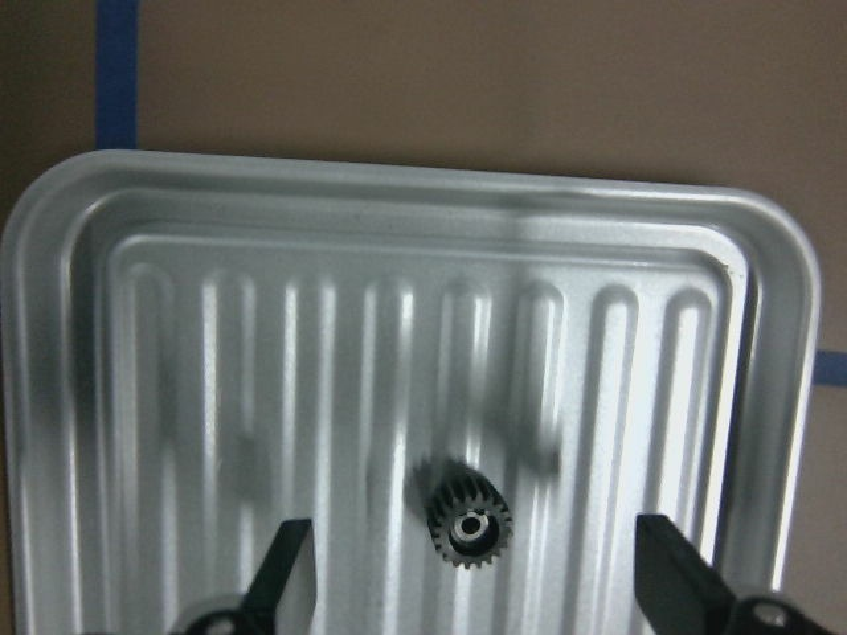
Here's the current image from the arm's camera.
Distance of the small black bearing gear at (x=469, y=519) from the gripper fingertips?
0.5 cm in a straight line.
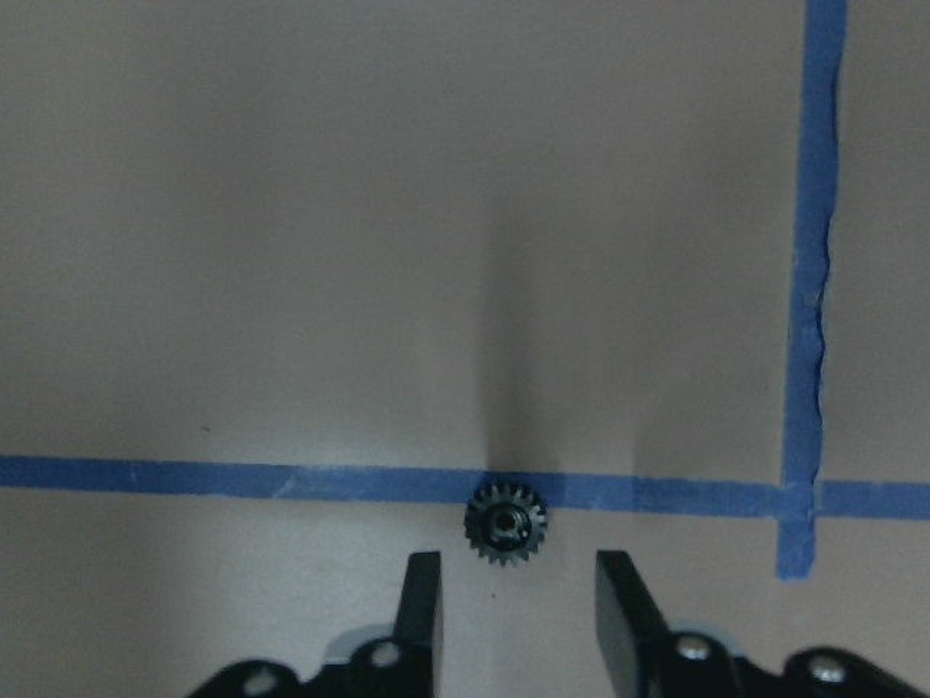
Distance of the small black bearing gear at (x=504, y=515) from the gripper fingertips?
2.7 cm in a straight line.
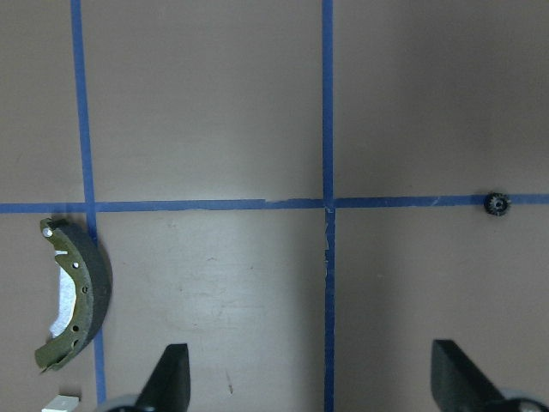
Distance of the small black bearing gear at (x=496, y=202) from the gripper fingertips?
30.4 cm in a straight line.
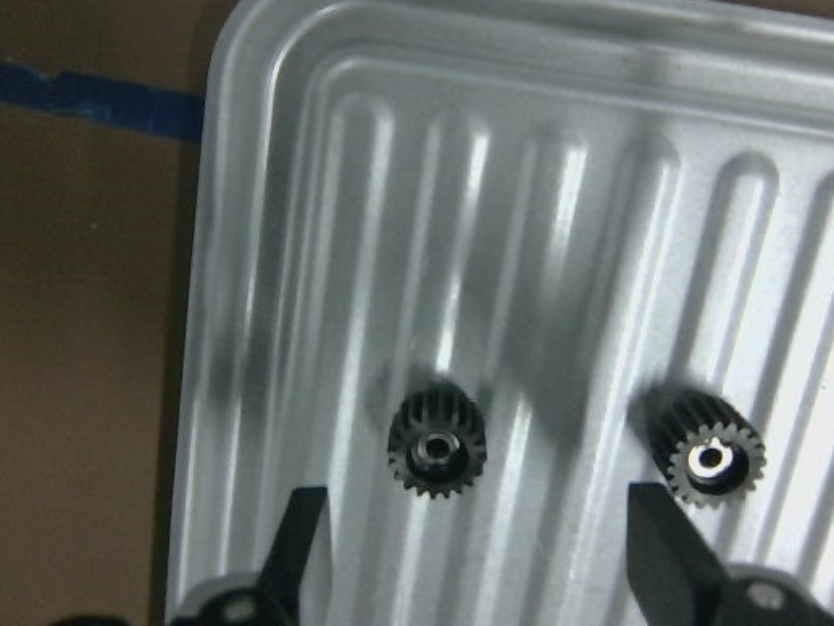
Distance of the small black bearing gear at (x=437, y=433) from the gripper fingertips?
2.1 cm in a straight line.
